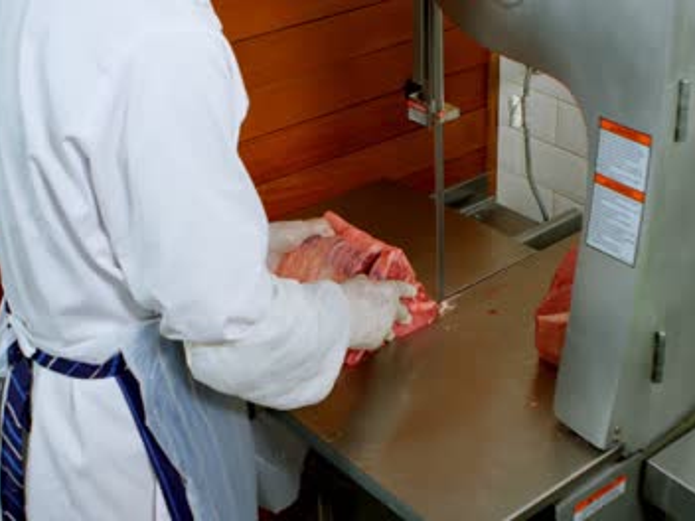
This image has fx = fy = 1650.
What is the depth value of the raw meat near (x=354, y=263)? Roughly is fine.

Roughly 8 feet from the viewpoint.

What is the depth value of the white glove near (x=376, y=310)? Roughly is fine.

Roughly 8 feet from the viewpoint.

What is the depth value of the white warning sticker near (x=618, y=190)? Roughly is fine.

Roughly 7 feet from the viewpoint.

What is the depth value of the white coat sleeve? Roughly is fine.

Roughly 7 feet from the viewpoint.

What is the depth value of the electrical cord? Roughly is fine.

Roughly 10 feet from the viewpoint.

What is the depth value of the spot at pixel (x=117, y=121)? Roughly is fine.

Roughly 6 feet from the viewpoint.

